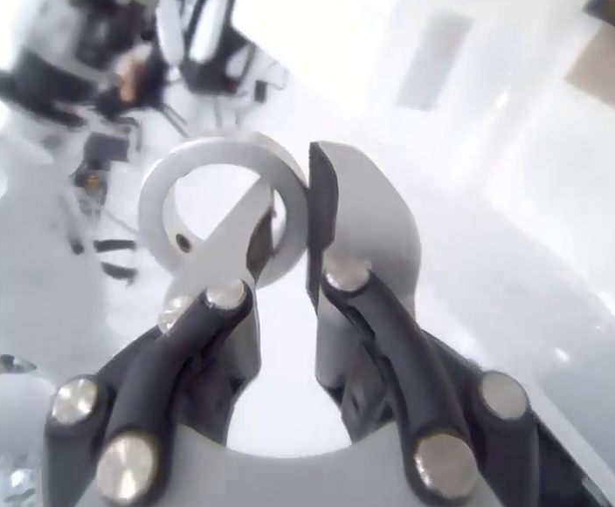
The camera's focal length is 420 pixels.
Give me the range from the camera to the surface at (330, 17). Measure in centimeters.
46.0

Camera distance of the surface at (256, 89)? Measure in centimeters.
239.9

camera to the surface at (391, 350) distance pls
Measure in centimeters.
7.9

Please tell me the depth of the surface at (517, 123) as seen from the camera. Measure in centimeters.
26.5

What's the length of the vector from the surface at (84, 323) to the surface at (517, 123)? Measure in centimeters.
41.4

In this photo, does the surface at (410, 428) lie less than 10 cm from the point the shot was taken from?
yes

